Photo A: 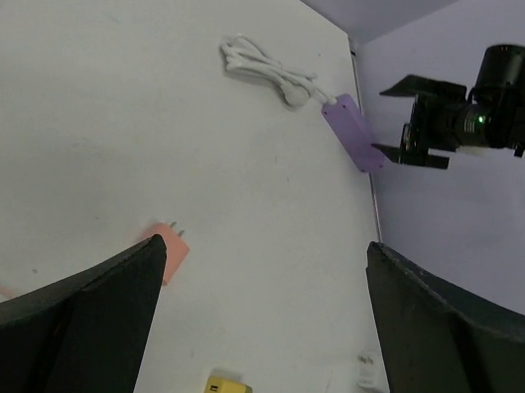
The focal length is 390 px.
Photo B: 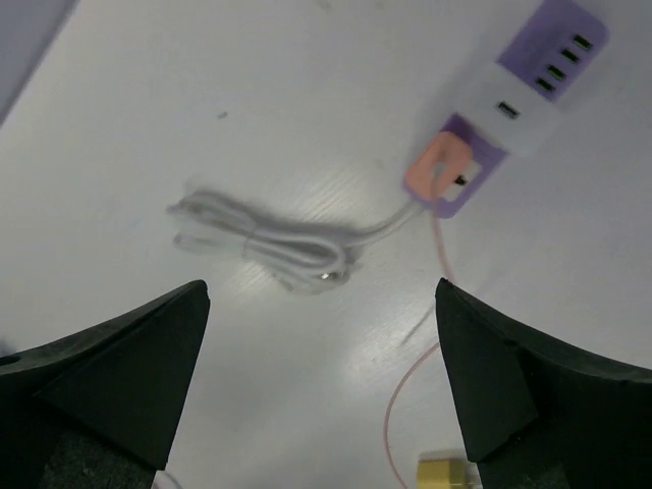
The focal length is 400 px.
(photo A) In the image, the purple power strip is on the right.
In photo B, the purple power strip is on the right.
